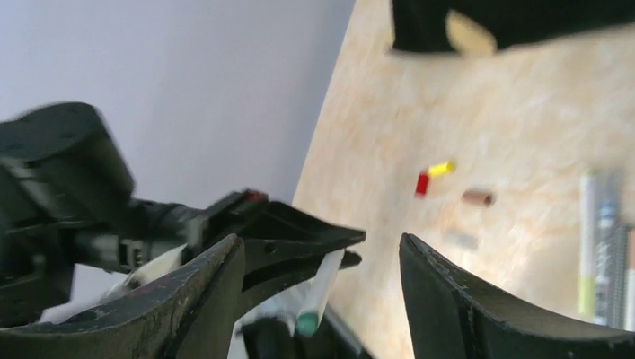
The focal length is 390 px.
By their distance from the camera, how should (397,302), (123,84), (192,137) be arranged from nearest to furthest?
1. (397,302)
2. (123,84)
3. (192,137)

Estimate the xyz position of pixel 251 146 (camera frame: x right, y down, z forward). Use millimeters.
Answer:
(-125, -62, 744)

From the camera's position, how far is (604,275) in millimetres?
299

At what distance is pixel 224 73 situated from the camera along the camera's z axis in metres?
0.68

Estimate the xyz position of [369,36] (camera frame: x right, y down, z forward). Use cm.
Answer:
(8.7, -23.8, 64.6)

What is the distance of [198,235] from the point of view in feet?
0.76

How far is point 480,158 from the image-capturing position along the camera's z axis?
427mm

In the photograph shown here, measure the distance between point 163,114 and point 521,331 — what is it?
0.68 m

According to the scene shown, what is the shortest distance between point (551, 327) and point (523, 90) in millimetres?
394

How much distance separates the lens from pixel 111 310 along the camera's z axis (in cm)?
7.7

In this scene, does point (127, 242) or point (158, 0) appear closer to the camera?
point (127, 242)

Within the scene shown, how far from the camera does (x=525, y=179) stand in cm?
37.8

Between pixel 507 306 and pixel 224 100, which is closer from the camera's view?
pixel 507 306

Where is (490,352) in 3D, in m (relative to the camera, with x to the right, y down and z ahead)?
(0.031, 0.031, 0.066)

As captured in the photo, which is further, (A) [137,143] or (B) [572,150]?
(A) [137,143]

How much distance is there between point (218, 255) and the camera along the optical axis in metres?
0.12

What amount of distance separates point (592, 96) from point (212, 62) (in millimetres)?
550

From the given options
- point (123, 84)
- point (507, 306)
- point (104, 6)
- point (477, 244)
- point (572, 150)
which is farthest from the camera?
point (123, 84)

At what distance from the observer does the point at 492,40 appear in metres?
0.41

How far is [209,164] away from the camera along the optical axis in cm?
72.0

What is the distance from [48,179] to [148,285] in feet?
0.59

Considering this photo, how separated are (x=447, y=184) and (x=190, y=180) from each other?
0.46m

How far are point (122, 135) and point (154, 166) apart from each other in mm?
72
